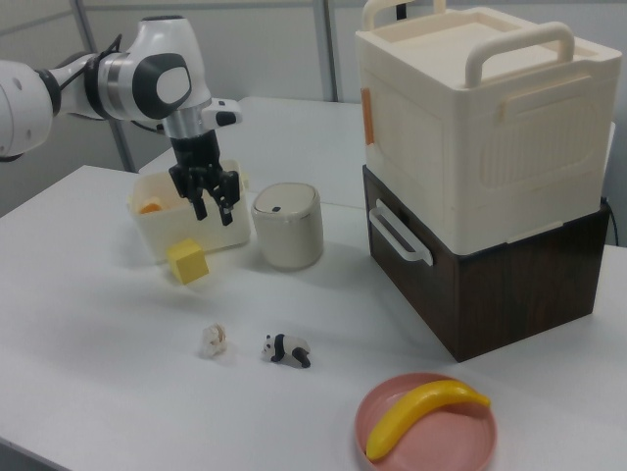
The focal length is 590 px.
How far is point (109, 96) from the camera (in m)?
0.84
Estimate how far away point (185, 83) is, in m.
0.87
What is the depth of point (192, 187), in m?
1.04
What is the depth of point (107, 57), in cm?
85.0
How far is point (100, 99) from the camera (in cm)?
84.6
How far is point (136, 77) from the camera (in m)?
0.81
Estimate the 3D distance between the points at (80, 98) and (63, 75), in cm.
3.9
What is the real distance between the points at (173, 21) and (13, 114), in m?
0.33
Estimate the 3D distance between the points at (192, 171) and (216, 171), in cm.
5.1
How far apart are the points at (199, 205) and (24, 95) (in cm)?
46.1
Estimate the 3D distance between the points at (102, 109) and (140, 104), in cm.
7.2
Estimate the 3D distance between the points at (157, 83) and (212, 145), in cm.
17.5
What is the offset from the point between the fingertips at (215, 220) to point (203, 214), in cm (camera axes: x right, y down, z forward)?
-2.4, -1.1, 1.3
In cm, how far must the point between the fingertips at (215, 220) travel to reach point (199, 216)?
3.1
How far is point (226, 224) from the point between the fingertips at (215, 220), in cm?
3.6
